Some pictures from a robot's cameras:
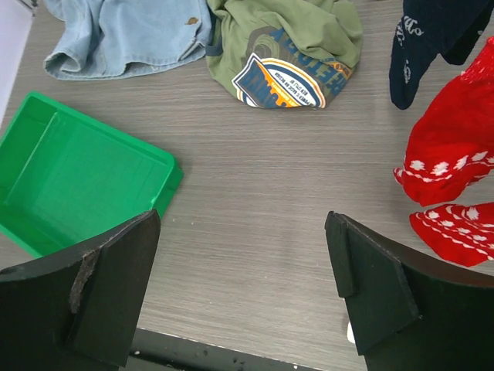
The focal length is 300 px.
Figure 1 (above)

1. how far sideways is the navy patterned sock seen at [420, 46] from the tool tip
Right by 5.9 inches
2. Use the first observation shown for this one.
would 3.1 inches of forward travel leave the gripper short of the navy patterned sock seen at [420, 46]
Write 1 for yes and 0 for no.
1
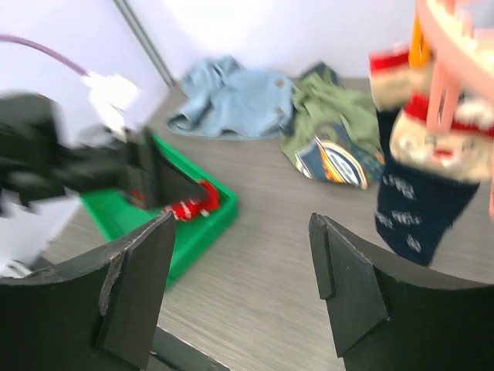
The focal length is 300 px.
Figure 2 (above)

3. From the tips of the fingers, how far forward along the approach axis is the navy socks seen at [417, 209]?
3.5 inches
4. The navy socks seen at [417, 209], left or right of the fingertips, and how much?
Right by 6.6 inches
